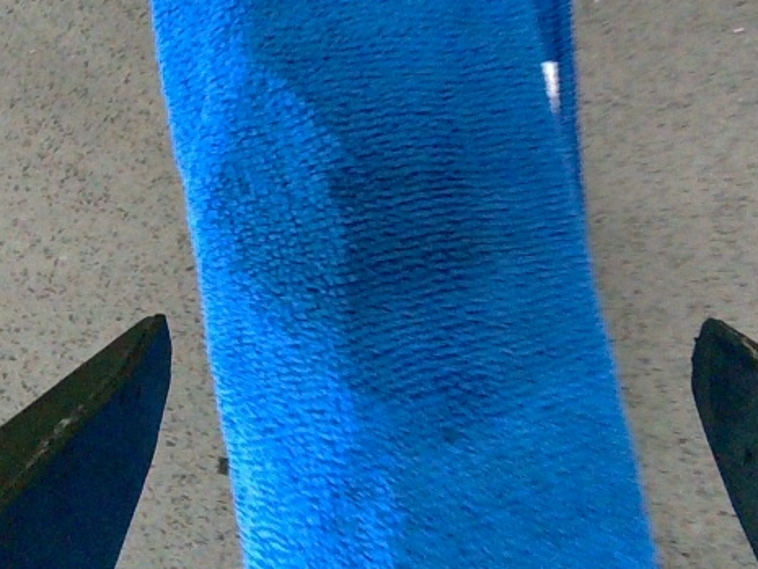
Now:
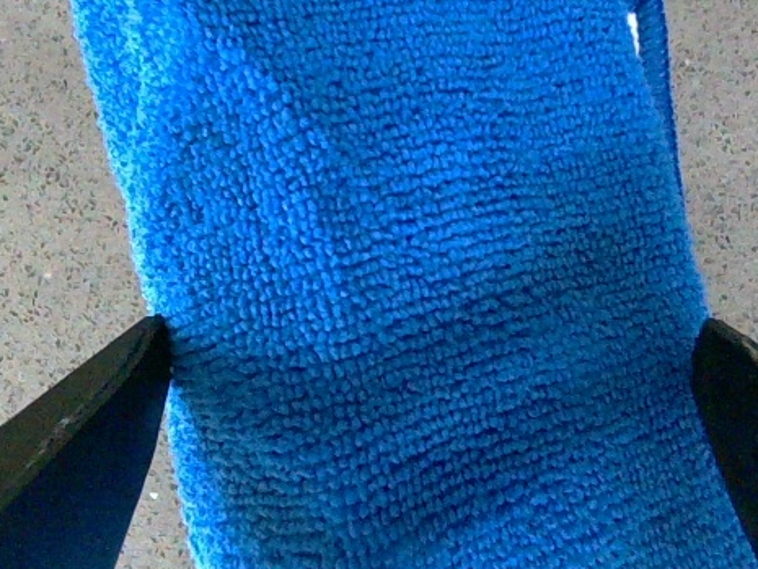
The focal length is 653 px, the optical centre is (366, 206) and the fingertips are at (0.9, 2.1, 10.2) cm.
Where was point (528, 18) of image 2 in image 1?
[474, 66]
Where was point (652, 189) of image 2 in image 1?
[556, 187]
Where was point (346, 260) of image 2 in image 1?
[347, 220]
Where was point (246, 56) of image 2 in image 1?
[286, 83]
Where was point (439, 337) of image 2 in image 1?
[405, 275]
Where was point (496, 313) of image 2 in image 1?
[444, 262]
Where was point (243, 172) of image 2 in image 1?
[279, 160]
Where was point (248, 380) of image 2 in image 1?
[279, 297]
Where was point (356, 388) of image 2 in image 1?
[351, 302]
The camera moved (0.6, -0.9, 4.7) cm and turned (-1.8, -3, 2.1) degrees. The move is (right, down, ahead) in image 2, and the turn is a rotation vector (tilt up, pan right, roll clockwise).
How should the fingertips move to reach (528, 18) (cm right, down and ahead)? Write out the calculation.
Match in image 1: (474, 66)
Lens distortion: small
Corrected for the turn = (474, 66) rotated by (1.8, 3, -2.1) degrees = (505, 38)
Shift in x = 505 - 528 = -23 px
Pixels from centre = 505 - 366 = 139 px
Depth = (focal length * move right - pixels from centre * move ahead) / shift = (653 * 0.6 - 139 * 4.7) / (-23) = (391.8 - 653.3) / (-23) = -261.5 / (-23) = 11.4 cm
Right of the camera = (x - centre x) * depth / focal length = (528 - 366) * 11.4 / 653 = 2.8 cm
Down from the camera = (y - centre y) * depth / focal length = (18 - 206) * 11.4 / 653 = -3.3 cm
Offset = (right, down, depth) - fingertips = (2.8, -3.3, 11.4) - (0.9, 2.1, 10.2) = (1.9, -5.4, 1.2) cm
Is that point where the fingertips would close? no
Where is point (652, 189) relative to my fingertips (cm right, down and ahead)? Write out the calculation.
Match in image 1: (556, 187)
Lens distortion: small
Corrected for the turn = (556, 187) rotated by (1.8, 3, -2.1) degrees = (593, 158)
Shift in x = 593 - 652 = -59 px
Pixels from centre = 593 - 366 = 227 px
Depth = (focal length * move right - pixels from centre * move ahead) / shift = (653 * 0.6 - 227 * 4.7) / (-59) = (391.8 - 1066.9) / (-59) = -675.1 / (-59) = 11.4 cm
Right of the camera = (x - centre x) * depth / focal length = (652 - 366) * 11.4 / 653 = 5.0 cm
Down from the camera = (y - centre y) * depth / focal length = (189 - 206) * 11.4 / 653 = -0.3 cm
Offset = (right, down, depth) - fingertips = (5.0, -0.3, 11.4) - (0.9, 2.1, 10.2) = (4.1, -2.4, 1.2) cm
Is that point where the fingertips would close? no
